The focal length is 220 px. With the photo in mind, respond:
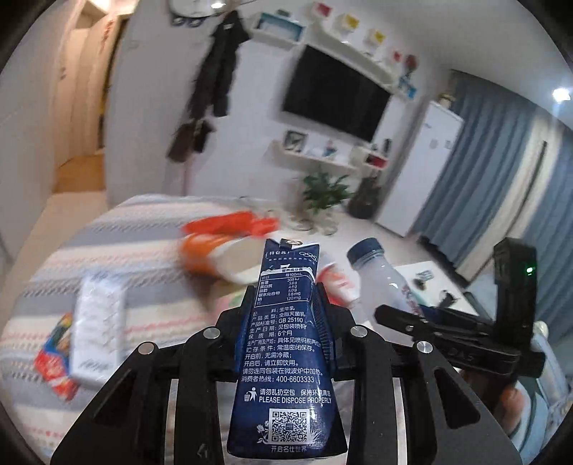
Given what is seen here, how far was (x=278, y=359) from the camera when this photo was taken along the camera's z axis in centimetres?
7.3

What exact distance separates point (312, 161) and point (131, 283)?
2.00m

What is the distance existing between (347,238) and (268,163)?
1.05 meters

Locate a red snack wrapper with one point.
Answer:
(54,358)

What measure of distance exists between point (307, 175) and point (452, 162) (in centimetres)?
190.7

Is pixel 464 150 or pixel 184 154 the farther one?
pixel 464 150

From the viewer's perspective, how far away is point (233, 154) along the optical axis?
168.3cm

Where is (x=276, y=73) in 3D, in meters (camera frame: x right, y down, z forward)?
(-0.079, -1.272, 1.366)

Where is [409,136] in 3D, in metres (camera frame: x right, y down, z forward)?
(1.567, -1.286, 2.292)

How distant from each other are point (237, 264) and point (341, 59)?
2041mm

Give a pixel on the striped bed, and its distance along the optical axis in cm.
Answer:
[143, 229], 33.0 cm

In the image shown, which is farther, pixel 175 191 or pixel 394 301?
pixel 175 191

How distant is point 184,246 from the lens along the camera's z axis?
265 millimetres

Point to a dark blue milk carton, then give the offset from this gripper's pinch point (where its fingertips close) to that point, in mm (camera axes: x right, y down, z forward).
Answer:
[287, 358], offset (0, 10, -57)

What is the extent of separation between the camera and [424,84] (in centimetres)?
182.4

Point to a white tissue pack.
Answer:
[97, 322]

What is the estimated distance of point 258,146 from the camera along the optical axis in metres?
1.73

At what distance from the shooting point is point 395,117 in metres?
2.03

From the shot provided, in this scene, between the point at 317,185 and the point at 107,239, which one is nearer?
the point at 107,239

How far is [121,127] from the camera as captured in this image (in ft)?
3.73

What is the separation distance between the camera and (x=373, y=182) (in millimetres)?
2413
